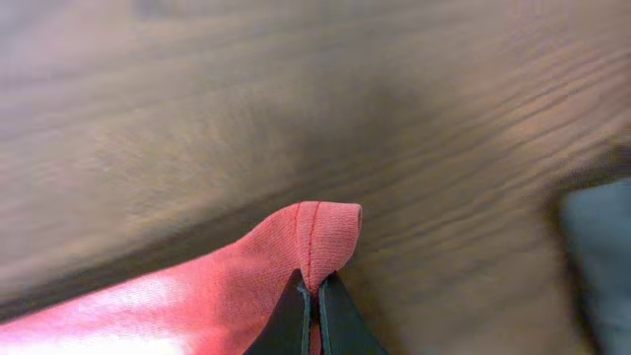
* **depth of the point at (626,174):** 6.0 inches
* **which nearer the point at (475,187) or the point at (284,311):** The point at (284,311)
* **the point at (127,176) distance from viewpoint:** 6.7 inches
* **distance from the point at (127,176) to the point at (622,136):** 10.0 inches
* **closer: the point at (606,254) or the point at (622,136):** The point at (606,254)
